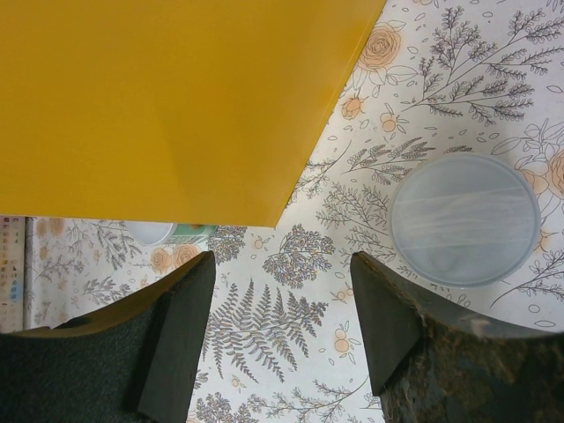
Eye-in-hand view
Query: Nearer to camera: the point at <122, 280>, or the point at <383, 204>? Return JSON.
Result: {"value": "point at <383, 204>"}
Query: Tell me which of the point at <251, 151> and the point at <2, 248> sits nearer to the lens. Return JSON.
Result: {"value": "point at <251, 151>"}
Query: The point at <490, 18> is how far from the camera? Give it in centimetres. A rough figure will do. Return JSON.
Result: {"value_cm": 26}
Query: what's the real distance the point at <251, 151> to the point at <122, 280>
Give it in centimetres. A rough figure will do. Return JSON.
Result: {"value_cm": 29}
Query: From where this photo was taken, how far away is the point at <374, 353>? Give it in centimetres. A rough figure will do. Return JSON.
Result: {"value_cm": 12}
